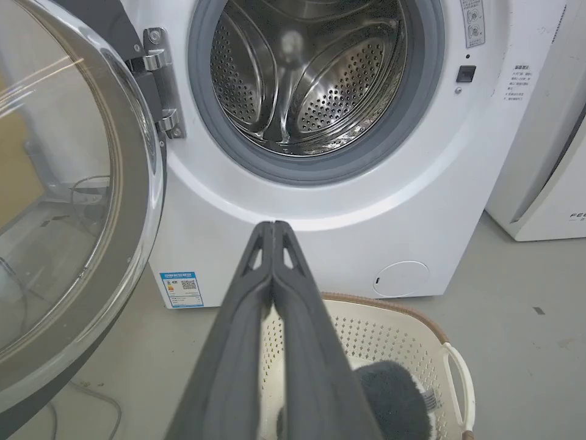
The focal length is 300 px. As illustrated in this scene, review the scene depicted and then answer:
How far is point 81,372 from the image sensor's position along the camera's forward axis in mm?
554

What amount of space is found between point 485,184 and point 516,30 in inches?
8.93

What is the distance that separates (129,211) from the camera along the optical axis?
0.309 metres

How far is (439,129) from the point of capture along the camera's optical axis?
454 millimetres

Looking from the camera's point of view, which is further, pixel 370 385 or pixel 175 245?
pixel 175 245

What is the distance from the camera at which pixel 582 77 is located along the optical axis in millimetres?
597

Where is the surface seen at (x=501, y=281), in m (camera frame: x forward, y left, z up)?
(0.740, -0.510, -0.151)

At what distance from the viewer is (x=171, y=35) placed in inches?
13.96

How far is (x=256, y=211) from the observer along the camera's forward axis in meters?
0.514

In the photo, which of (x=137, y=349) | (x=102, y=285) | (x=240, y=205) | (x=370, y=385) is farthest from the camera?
(x=137, y=349)

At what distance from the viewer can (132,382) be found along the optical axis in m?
0.541

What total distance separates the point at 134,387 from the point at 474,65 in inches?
30.02

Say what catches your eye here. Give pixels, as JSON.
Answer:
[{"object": "door", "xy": [13, 201]}]

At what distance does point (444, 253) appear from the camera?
0.589 metres

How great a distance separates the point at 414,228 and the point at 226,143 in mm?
360

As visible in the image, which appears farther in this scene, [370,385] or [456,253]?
[456,253]

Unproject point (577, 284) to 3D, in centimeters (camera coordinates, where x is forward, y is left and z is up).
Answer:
(72.5, -69.6, -15.8)

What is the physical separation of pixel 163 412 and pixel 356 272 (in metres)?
0.428
